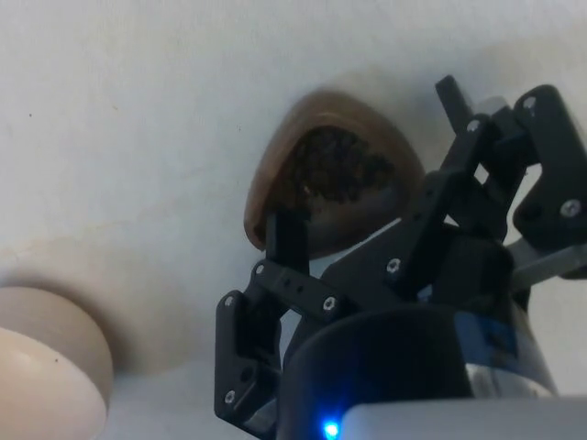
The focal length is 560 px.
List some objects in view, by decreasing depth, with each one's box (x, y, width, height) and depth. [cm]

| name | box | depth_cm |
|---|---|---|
| white bowl | [0, 288, 113, 152] | 38.6 |
| brown bowl | [244, 91, 180, 167] | 26.7 |

